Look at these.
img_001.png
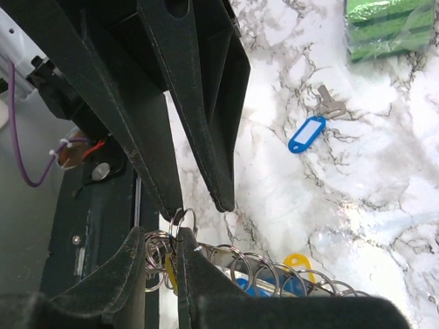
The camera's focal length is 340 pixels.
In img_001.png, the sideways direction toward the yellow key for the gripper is right.
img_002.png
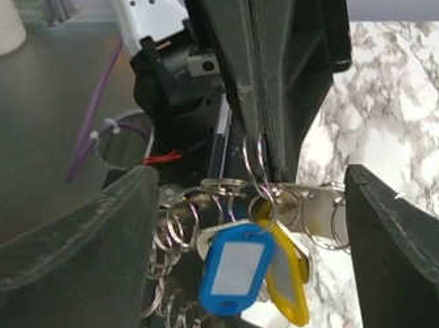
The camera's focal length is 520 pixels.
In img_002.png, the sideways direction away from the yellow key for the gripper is left.
